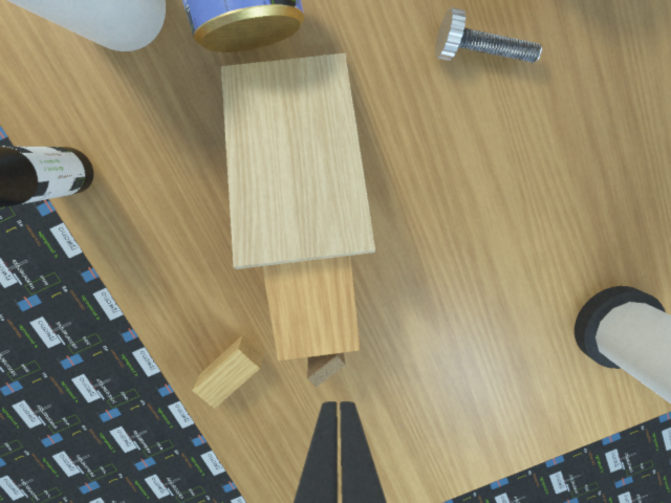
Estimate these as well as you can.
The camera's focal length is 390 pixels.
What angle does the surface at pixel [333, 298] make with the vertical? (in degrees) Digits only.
90
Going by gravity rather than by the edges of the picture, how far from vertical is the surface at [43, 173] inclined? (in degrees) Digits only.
0
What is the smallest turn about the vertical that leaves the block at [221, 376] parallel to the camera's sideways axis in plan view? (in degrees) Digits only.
43
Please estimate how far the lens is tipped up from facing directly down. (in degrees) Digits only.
15
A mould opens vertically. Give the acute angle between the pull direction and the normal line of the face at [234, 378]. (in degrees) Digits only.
0
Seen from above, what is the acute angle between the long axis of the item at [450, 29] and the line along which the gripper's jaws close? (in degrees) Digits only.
11
